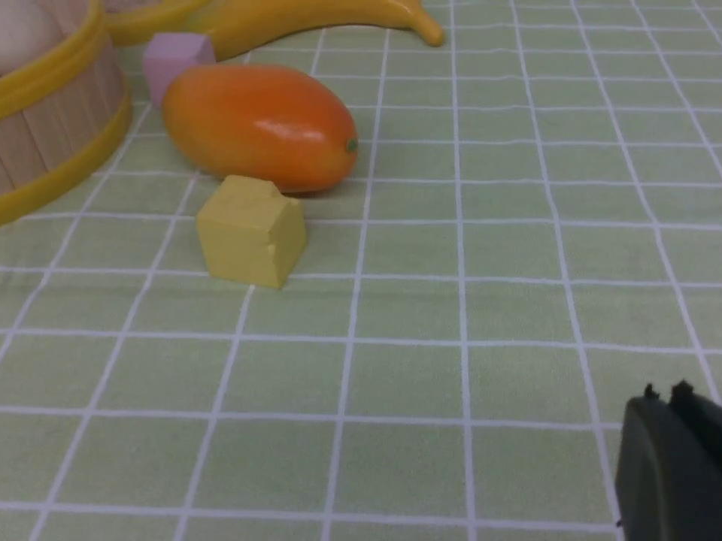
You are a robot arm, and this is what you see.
(1) The spot at column 587, row 461 — depth?
(a) 5.3 cm
(b) 23.8 cm
(c) 11.2 cm
(d) 2.5 cm
Solution: (b)
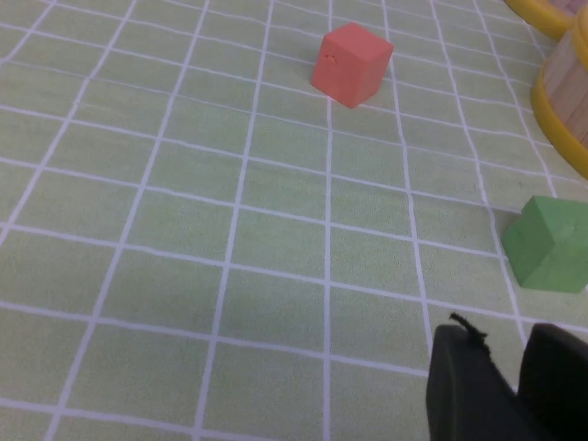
(2) The spot at column 337, row 231 — depth?
(a) 28.3 cm
(b) 104.8 cm
(c) 54.5 cm
Solution: (a)
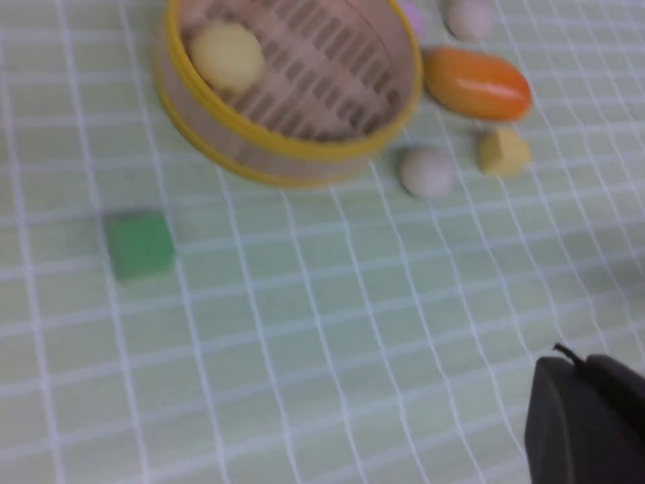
(3) The spot at column 107, row 171 — depth?
(a) 68.0 cm
(b) 99.5 cm
(c) 46.4 cm
Solution: (c)
